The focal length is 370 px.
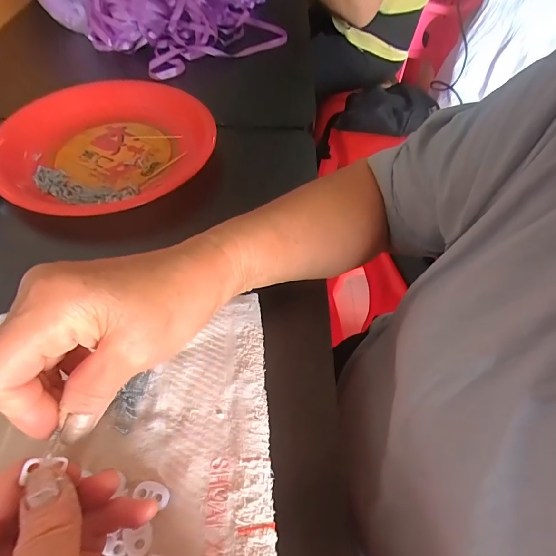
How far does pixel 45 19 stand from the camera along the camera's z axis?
620mm

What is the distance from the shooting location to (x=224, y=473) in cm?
23.4

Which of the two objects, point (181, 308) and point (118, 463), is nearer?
point (181, 308)

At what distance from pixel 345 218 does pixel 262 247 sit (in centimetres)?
8.6

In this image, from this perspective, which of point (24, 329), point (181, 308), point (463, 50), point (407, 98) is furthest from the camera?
point (463, 50)

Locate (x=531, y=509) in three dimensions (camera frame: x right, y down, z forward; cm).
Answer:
(12.5, 11.4, 16.6)

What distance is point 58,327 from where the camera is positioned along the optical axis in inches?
6.52

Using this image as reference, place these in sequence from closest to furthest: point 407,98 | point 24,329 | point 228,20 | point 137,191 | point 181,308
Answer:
point 24,329, point 181,308, point 137,191, point 228,20, point 407,98

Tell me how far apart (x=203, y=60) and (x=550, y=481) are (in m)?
0.627

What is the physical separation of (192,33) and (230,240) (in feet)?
1.661

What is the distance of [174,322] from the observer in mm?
191

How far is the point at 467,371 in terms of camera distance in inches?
8.12

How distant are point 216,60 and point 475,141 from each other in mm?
460

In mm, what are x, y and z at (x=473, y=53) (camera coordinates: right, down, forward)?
(675, -767, 1208)

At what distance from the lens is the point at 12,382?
0.552ft

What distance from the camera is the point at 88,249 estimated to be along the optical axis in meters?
0.394

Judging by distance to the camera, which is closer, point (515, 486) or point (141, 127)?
point (515, 486)

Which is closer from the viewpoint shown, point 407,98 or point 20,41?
point 20,41

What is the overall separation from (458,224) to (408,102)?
74.6 cm

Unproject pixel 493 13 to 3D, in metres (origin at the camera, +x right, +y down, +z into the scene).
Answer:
(0.721, -0.880, 1.172)

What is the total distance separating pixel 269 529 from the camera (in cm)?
21.4

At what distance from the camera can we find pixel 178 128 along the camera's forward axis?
1.498 feet

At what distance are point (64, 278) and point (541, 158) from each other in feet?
0.803
